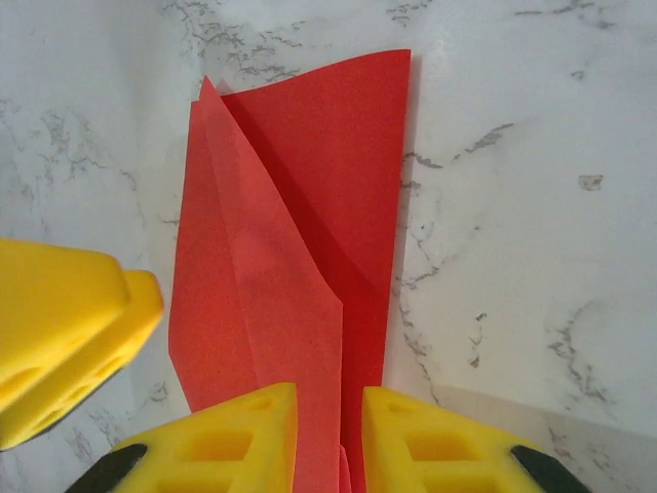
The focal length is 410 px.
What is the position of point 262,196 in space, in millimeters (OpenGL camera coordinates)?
(-21, 17, -129)

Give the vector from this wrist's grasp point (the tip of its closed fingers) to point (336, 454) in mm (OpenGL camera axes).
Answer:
(2, -20, -17)

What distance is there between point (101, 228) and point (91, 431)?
10.2cm

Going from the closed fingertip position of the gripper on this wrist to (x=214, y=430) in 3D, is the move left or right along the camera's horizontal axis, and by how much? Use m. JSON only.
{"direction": "left", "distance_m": 0.021}

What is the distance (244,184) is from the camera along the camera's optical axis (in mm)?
134

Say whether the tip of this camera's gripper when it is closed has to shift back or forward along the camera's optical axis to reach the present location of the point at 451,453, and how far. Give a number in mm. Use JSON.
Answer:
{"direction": "back", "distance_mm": 22}

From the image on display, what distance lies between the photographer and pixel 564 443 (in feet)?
0.264

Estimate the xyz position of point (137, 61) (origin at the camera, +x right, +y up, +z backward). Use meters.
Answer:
(-0.089, 0.088, -0.187)

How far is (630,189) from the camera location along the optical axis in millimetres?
76

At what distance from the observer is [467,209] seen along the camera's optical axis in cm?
9.4

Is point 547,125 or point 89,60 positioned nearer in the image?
point 547,125

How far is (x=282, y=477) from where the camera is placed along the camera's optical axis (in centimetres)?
7.3

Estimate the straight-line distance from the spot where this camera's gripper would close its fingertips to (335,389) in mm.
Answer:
18

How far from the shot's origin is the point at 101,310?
0.302 feet

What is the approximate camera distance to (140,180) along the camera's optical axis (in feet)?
0.594

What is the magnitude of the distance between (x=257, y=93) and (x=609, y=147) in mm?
104

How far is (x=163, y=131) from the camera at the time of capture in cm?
17.1

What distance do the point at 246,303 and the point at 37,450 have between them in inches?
8.19

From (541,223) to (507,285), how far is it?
0.015 metres

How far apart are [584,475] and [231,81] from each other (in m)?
0.151

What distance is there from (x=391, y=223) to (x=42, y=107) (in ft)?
0.866

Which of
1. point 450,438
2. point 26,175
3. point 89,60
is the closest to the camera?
point 450,438

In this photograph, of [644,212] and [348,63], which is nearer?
[644,212]

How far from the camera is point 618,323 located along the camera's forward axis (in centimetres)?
7.6

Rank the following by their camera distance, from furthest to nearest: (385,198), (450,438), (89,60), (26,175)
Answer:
(26,175) > (89,60) > (385,198) > (450,438)

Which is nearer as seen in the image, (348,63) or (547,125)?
(547,125)

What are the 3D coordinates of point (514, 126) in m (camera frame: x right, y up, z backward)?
(0.041, 0.027, -0.088)
